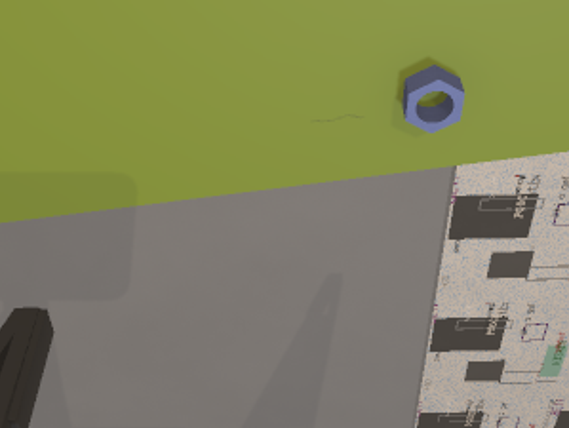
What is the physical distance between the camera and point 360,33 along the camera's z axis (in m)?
0.234

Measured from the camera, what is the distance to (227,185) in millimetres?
268

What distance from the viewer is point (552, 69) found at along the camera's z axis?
9.55 inches

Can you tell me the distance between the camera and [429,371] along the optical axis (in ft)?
5.817

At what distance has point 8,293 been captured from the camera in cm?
30.1

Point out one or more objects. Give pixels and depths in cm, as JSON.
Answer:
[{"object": "nut", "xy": [440, 111], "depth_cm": 24.7}]

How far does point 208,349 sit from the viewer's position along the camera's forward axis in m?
0.322
